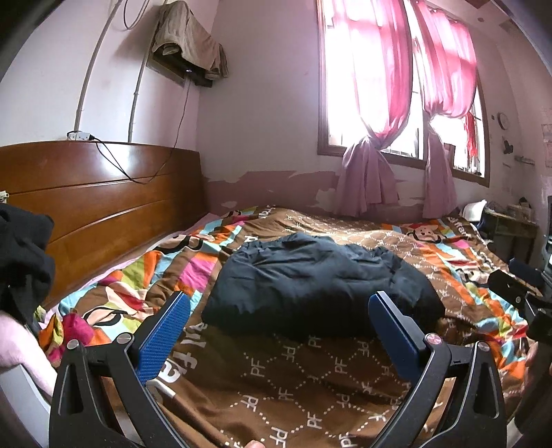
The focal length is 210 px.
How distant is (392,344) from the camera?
0.076 m

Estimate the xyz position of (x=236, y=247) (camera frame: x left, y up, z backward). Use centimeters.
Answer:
(16.8, -6.0, -86.4)

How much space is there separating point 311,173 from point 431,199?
970 millimetres

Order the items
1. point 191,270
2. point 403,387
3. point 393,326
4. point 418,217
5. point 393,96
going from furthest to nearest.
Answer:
1. point 418,217
2. point 393,96
3. point 191,270
4. point 403,387
5. point 393,326

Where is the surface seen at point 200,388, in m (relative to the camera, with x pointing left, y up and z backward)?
(0.126, -0.256, -0.260)

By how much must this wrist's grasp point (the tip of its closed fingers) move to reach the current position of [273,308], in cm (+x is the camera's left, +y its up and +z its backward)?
(0.7, -9.5, -21.6)

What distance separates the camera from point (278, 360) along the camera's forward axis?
0.333 metres

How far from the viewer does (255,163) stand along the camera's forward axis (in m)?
1.453

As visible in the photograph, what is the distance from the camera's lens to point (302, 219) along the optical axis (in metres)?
1.186

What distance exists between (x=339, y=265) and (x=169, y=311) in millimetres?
380

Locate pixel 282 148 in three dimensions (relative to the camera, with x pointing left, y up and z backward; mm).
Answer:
(-33, 592, -1407)

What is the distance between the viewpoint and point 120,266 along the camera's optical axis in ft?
2.128

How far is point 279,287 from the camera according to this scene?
37.8 cm

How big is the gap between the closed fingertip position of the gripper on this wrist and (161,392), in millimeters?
249

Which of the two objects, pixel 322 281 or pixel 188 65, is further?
pixel 188 65

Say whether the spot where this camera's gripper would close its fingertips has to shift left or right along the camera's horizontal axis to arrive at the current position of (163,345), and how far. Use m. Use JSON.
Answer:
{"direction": "left", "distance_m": 0.052}

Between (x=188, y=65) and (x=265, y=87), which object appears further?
(x=265, y=87)

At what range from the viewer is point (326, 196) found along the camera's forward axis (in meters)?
1.462

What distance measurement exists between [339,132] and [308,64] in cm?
58.8

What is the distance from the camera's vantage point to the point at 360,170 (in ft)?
4.281

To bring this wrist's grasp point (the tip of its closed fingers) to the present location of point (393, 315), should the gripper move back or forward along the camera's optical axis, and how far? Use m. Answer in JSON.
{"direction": "back", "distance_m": 0.048}

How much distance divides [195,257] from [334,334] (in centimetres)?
52.8

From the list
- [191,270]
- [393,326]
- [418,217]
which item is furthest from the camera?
[418,217]

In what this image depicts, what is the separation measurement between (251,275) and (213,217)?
112.0 cm

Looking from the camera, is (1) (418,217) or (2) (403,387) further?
(1) (418,217)

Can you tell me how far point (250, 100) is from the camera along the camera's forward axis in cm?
132.1

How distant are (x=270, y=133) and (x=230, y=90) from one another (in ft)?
1.592
